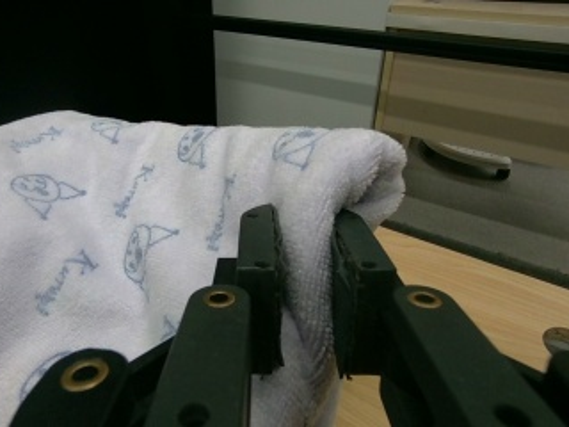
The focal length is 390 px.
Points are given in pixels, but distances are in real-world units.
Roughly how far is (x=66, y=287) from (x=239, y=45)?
150.6cm

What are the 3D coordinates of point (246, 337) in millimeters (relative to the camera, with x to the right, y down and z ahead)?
(-6, 19, 60)

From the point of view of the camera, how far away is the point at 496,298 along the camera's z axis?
0.414 m

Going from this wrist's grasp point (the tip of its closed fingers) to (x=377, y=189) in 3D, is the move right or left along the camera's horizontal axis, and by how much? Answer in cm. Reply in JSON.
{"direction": "right", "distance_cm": 2.5}

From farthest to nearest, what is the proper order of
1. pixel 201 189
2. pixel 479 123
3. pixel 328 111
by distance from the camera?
1. pixel 328 111
2. pixel 479 123
3. pixel 201 189

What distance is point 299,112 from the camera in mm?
1495

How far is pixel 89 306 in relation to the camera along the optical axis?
0.364 feet

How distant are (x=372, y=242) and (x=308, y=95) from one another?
56.25 inches

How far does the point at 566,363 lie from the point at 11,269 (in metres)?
0.132

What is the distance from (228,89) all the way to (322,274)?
159.9 centimetres

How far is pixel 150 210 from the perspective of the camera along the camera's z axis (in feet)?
0.440

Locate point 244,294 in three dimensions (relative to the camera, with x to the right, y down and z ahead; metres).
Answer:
(-0.007, 0.015, 0.071)

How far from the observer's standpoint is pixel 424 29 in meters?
1.191

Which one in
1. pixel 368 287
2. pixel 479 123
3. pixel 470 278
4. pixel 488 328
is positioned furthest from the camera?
pixel 479 123

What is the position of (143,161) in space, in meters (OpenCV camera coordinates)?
(-0.058, -0.021, 0.155)

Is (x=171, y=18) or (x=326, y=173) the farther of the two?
(x=171, y=18)

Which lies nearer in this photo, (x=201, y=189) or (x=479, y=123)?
(x=201, y=189)

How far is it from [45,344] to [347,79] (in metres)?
1.373

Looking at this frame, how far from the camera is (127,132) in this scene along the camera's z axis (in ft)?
0.542

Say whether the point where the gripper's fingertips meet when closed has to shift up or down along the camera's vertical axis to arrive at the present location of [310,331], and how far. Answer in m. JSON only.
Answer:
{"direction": "down", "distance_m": 0.020}

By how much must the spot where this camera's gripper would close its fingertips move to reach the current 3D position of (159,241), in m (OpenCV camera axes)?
(-0.043, 0.002, 0.009)

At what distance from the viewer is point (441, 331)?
6.2cm

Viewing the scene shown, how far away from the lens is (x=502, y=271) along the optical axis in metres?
0.448

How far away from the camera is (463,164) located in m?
1.832

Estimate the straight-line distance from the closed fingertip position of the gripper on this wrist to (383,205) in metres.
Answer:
0.029

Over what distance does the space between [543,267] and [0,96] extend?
1626mm

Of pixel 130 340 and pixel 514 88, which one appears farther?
pixel 514 88
